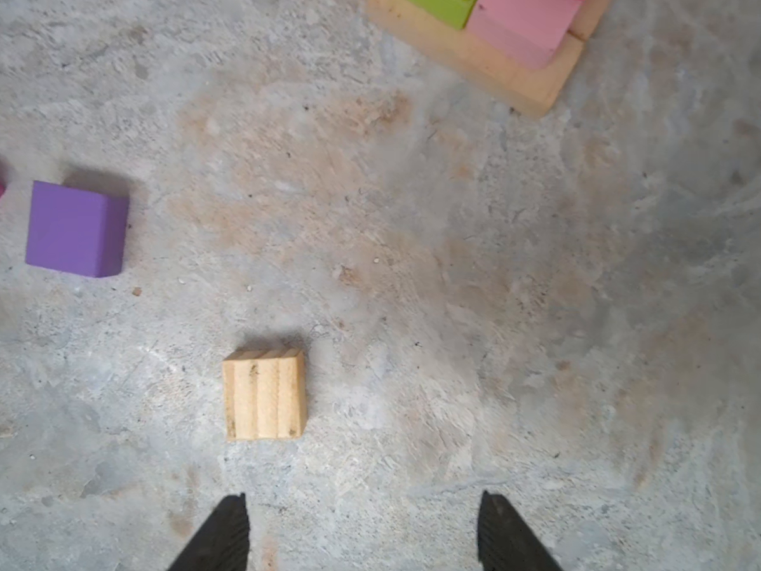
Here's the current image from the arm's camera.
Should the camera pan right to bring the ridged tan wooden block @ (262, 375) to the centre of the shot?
No.
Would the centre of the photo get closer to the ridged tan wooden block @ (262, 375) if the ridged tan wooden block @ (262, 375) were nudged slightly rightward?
Yes.
